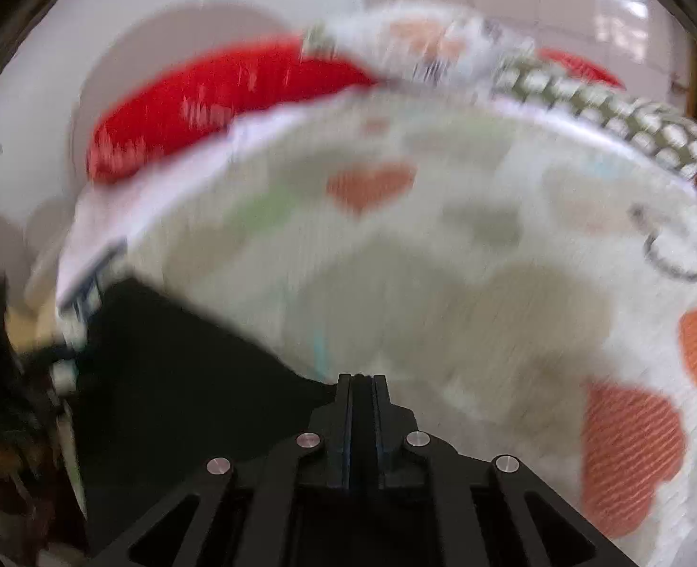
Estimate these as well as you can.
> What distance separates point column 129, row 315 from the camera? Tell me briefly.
The depth is 18.5 cm.
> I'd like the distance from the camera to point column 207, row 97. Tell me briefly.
Point column 207, row 97 sits about 52.3 cm away.
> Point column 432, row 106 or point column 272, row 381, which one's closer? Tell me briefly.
point column 272, row 381
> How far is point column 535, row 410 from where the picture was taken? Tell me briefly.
Maybe 11.1 cm.
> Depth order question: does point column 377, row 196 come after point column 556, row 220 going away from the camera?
Yes.
